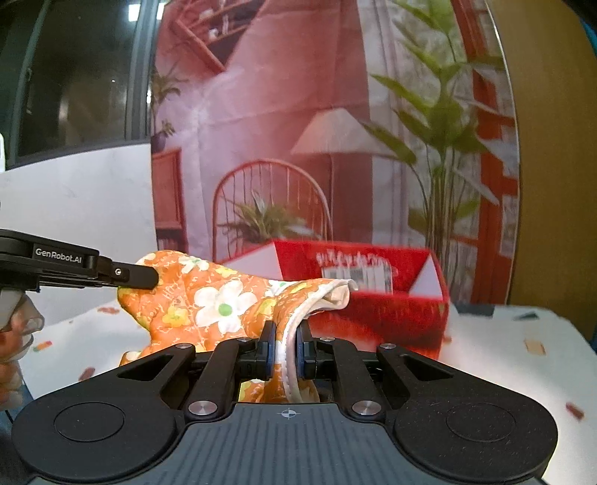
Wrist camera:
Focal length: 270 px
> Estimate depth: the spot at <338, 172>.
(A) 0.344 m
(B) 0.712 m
B
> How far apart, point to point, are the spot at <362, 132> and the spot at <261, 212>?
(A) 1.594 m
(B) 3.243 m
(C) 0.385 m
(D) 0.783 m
C
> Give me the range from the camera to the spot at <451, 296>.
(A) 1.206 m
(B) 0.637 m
B
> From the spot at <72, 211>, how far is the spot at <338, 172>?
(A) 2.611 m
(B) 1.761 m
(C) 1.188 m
C
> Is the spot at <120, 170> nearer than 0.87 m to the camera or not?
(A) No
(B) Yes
A
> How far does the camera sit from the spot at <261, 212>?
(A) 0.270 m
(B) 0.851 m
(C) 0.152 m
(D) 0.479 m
B
